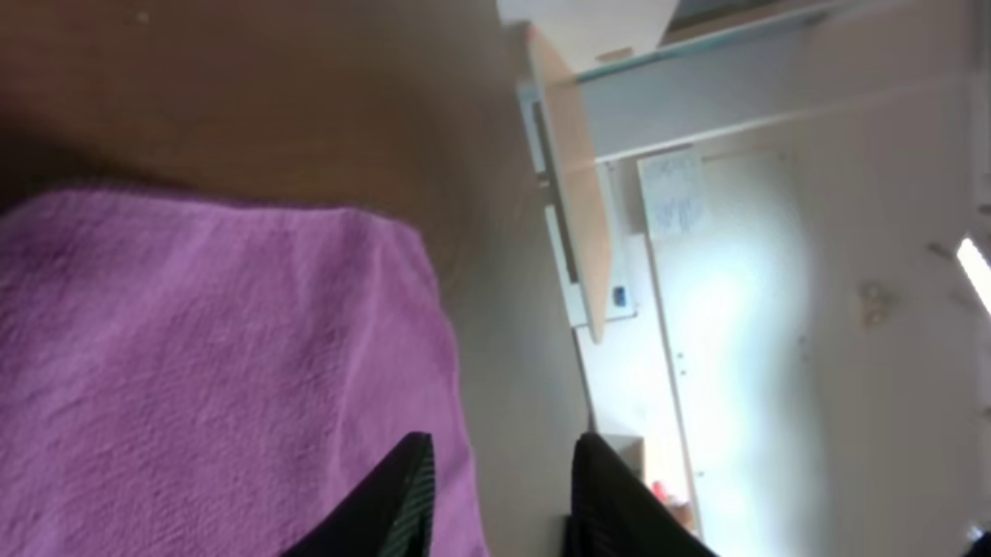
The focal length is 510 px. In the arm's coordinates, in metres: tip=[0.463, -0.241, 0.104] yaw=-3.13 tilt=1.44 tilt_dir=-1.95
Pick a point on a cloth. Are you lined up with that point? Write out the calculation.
Cloth: pixel (228, 350)
Where the gripper would land if lowered vertically: (61, 508)
Offset right in the picture ≈ 0.027 m
Offset up in the picture ≈ 0.062 m
Picture right, in the arm's axes = (cos(yaw), sin(yaw)) = (cos(-3.13), sin(-3.13)) = (-1.000, -0.012)
Picture up, in the arm's axes = (-sin(yaw), cos(yaw)) = (0.012, -1.000)
Move = offset right * picture right + offset up * picture up = 0.027 * (-1.000, -0.012) + 0.062 * (0.012, -1.000) = (-0.026, -0.062) m
Goal = tip + move = (0.463, -0.241) + (-0.026, -0.062) = (0.437, -0.303) m
Distance to move = sqrt((-0.026)^2 + (-0.062)^2) = 0.067 m
Lined up (within 0.02 m)? 0.067 >= 0.02, so no
